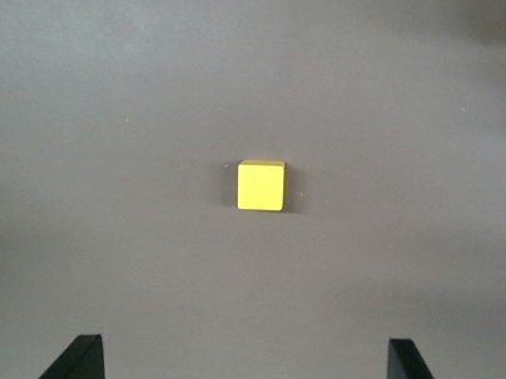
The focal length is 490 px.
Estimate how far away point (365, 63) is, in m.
0.562
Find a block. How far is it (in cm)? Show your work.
Location: (261, 185)
Edges: (261, 160), (261, 210)
Span in the image = 210 - 160 = 50 px
Actual span ≈ 5.8 cm
Depth = focal length × actual span / span in the image = 490 × 5.8 / 50 = 56.8 cm
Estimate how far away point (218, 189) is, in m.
0.593
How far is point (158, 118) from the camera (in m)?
0.583
